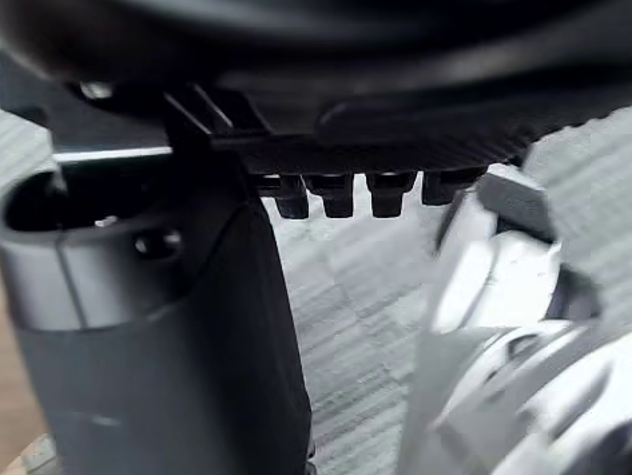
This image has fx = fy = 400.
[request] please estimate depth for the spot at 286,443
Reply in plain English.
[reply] 6.4 cm from the camera.
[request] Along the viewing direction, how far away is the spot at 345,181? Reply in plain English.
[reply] Around 11.0 cm.
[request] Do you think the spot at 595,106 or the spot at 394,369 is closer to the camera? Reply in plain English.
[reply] Looks like the spot at 595,106.
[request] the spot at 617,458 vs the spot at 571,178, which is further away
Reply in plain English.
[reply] The spot at 571,178 sits farther back.
